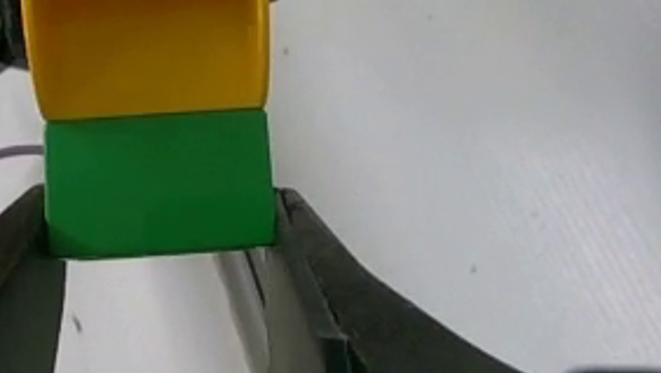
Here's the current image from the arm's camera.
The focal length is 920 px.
Check whether the green brick measures more than 0.044 metres from side to side. Write 1 for yes and 0 for no. -> 0
Where along the depth axis is the green brick, counting from the camera? -> Somewhere near 0.128 metres.
Looking at this picture, how long is the green brick? -> I'd say 0.031 metres.
